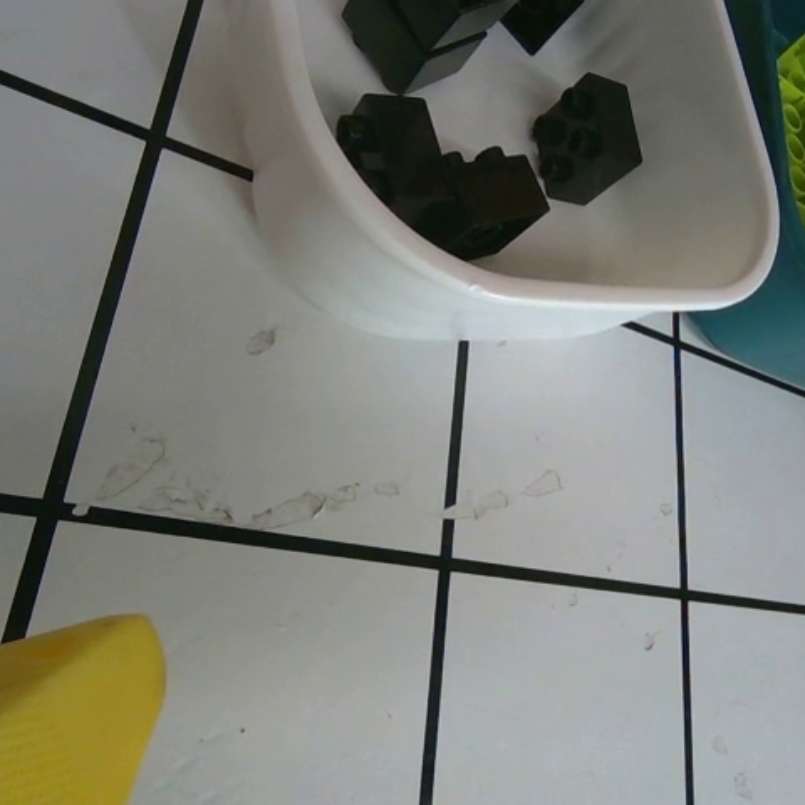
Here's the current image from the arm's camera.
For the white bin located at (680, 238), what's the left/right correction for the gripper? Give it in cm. 6.9 right
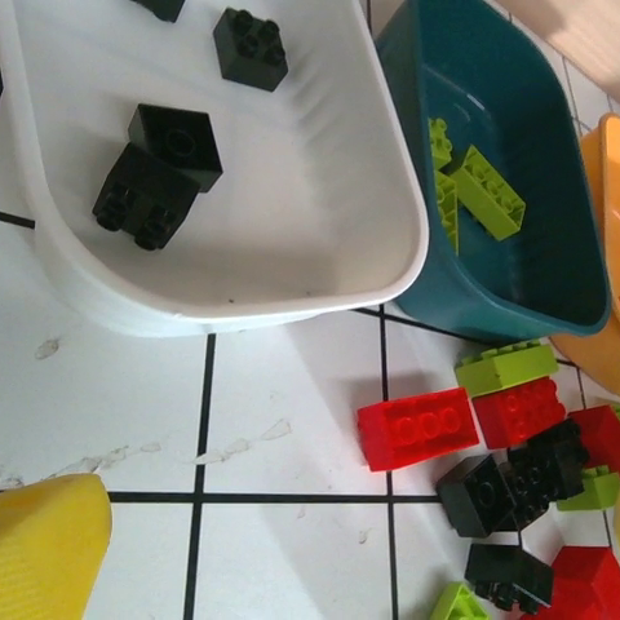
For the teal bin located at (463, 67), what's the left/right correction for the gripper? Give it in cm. 8.3 right
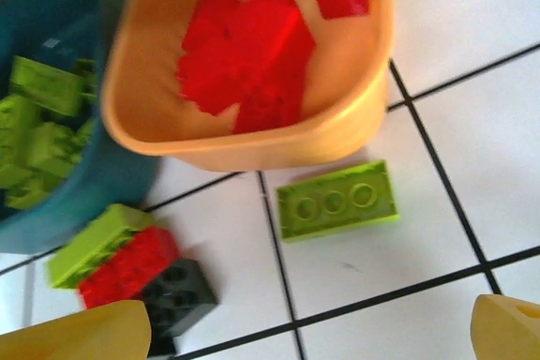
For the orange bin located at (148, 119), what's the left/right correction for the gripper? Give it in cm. 9.7 left
